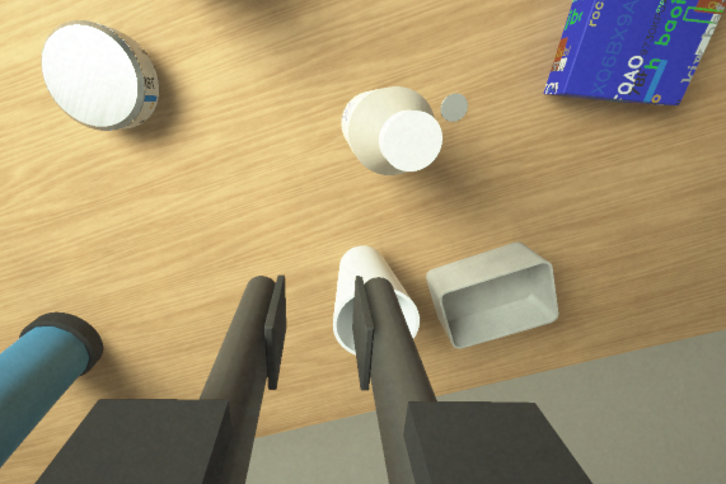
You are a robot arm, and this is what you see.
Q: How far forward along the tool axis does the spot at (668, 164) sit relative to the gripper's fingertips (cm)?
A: 25.1 centimeters
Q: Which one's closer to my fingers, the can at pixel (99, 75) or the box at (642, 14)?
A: the can
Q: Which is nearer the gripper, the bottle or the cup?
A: the bottle
